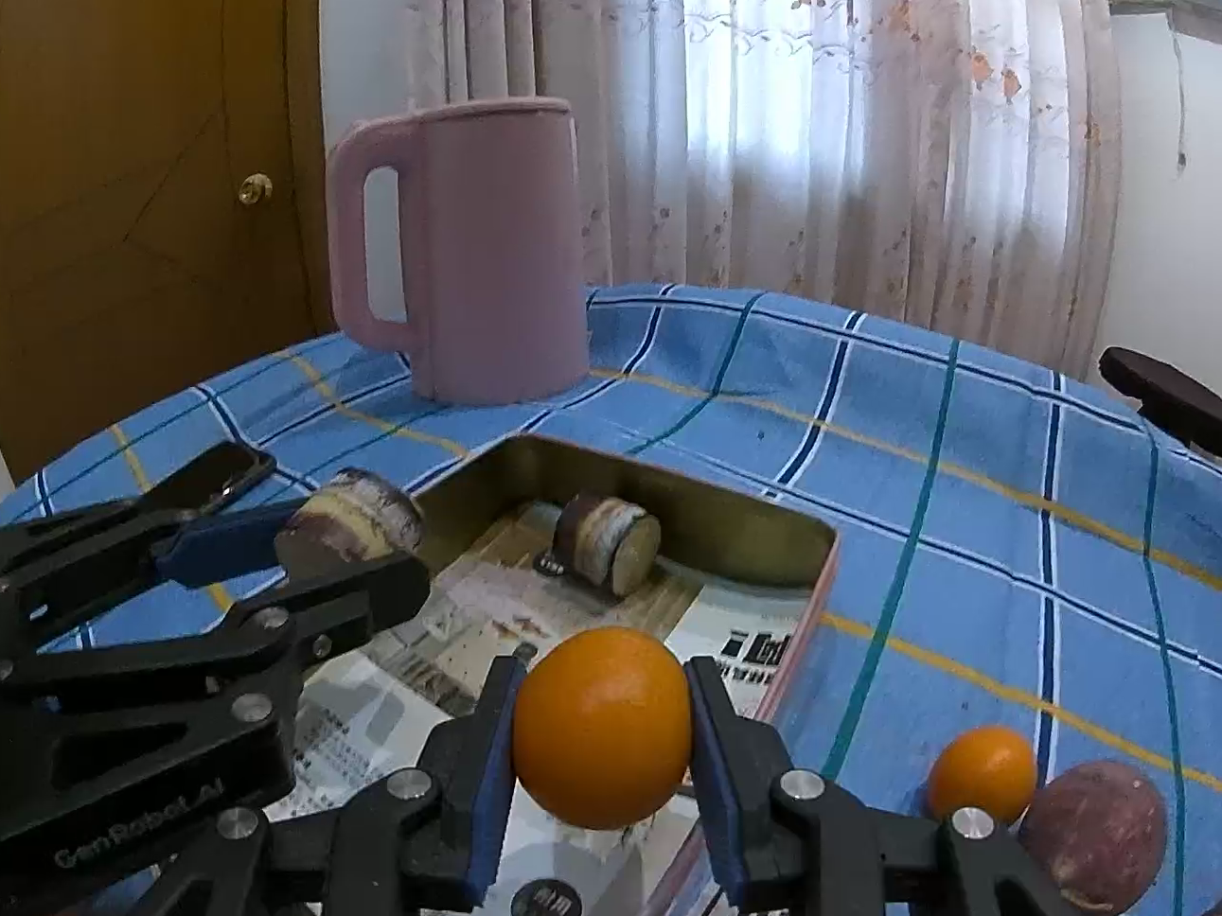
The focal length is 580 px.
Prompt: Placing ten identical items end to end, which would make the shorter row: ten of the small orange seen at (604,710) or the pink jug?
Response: the small orange

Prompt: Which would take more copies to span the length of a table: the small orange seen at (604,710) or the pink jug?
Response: the small orange

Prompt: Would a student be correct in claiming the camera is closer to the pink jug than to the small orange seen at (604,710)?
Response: no

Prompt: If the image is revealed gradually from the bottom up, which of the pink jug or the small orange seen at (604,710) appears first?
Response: the small orange

